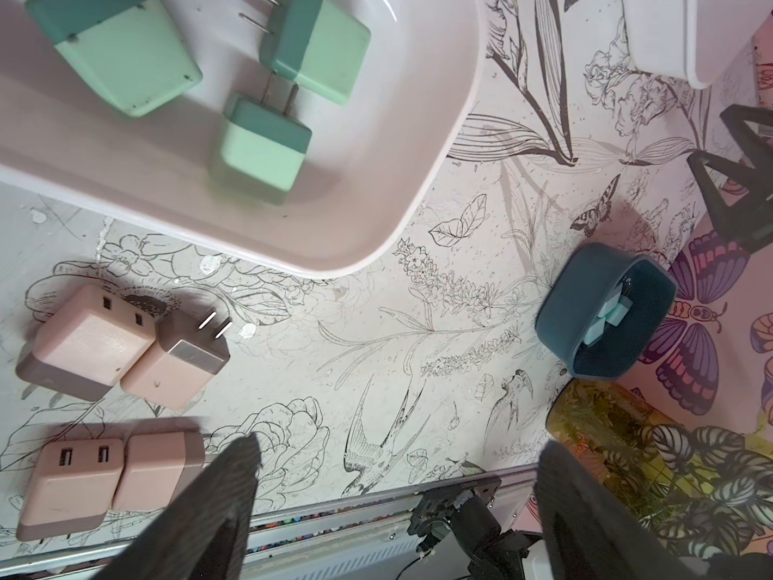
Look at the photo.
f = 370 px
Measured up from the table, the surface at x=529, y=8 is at 0.00 m.
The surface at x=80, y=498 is 0.03 m above the table.
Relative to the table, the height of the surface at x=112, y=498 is 0.02 m.
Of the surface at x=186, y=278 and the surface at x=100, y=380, the surface at x=186, y=278 is lower.
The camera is 0.23 m above the table.
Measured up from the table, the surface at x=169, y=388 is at 0.03 m.
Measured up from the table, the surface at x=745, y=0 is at 0.05 m.
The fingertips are 0.18 m off the table.
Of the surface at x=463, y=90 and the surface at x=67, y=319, the surface at x=463, y=90 is higher.
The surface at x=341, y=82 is 0.03 m above the table.
